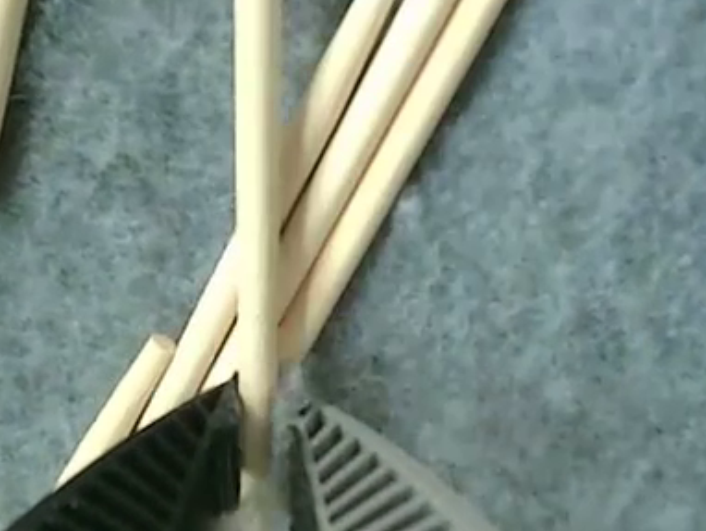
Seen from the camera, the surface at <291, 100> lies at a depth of 0.11 m.
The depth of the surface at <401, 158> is 0.11 m.
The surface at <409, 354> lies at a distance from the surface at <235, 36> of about 0.05 m.
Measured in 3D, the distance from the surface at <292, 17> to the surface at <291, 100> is 0.01 m.
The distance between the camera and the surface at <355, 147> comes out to 0.11 m.
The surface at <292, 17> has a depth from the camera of 0.11 m.
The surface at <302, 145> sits 0.11 m from the camera.
